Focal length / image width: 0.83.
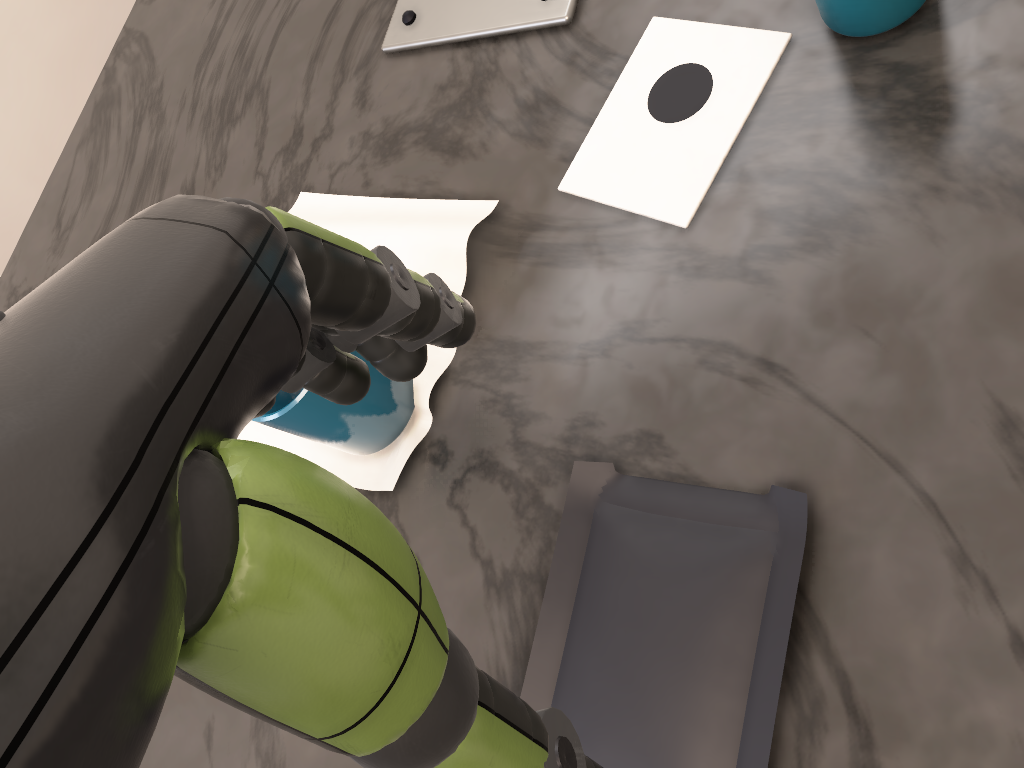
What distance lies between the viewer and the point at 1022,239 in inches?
15.54

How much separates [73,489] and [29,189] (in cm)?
147.8

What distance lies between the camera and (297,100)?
2.438ft

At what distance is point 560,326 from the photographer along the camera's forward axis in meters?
0.516

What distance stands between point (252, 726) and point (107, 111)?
69.7cm

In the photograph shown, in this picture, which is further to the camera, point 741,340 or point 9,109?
point 9,109

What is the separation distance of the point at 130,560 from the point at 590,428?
41.0 cm

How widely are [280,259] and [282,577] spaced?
0.177 ft

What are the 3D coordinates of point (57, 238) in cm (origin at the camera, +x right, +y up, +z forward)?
(-47.2, 15.1, 89.1)

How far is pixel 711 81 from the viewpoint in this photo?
1.683ft

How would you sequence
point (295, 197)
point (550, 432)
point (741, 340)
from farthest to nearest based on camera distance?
point (295, 197) > point (550, 432) > point (741, 340)

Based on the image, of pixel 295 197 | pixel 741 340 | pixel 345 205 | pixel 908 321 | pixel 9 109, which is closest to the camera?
pixel 908 321

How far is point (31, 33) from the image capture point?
129.5 cm

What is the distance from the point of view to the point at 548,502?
0.480 metres

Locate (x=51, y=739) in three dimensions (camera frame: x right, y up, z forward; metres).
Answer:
(-0.037, -0.028, 0.069)

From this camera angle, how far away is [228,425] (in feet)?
0.348

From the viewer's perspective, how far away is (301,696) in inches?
4.04

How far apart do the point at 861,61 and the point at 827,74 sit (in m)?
0.018

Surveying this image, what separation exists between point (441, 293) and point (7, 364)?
12.2 centimetres

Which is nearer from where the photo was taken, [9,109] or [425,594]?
[425,594]

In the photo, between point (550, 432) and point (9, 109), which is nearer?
point (550, 432)

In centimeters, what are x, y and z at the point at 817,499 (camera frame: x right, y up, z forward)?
(14.4, -5.4, 40.4)

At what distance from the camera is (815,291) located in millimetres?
439
